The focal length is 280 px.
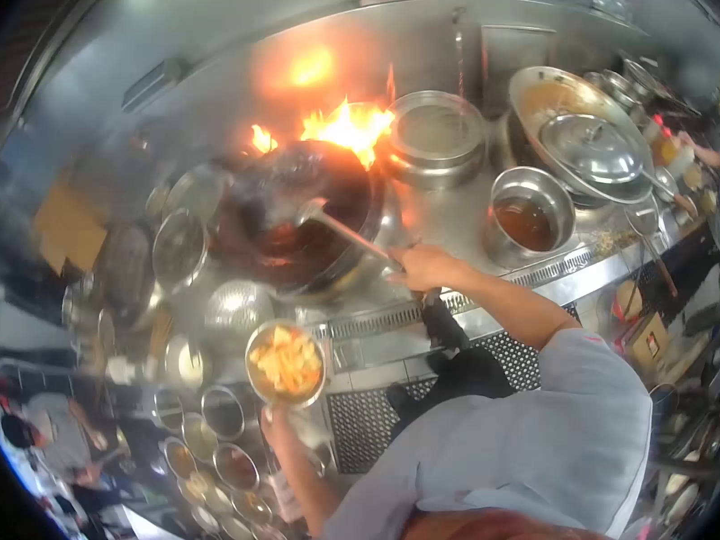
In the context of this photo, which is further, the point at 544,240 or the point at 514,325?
the point at 544,240

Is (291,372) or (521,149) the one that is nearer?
(291,372)

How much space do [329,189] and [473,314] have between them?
1.734 feet

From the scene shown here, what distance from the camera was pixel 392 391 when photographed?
1.65 metres

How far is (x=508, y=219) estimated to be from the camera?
0.72 m

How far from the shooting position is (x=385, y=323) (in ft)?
2.51

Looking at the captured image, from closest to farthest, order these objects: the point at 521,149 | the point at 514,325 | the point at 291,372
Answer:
1. the point at 514,325
2. the point at 291,372
3. the point at 521,149

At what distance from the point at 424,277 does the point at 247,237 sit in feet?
1.82

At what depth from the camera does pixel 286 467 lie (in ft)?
1.28

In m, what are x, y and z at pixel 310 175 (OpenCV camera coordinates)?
(-0.148, -0.273, 0.767)

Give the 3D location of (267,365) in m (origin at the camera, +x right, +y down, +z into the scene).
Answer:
(-0.183, 0.192, 0.507)

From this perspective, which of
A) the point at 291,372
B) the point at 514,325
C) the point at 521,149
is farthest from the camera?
the point at 521,149

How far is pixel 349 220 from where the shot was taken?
0.77 m

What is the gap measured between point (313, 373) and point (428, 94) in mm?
864

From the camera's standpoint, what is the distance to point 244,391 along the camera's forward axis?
2.330 feet

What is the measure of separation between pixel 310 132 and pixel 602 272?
0.99 metres

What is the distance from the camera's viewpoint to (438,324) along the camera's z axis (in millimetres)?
634

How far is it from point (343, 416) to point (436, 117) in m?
1.41

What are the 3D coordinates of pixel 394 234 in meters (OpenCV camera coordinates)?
(0.098, -0.100, 0.784)

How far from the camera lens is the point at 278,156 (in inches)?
30.59

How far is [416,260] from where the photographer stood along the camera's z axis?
0.43 metres

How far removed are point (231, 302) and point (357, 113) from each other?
664mm
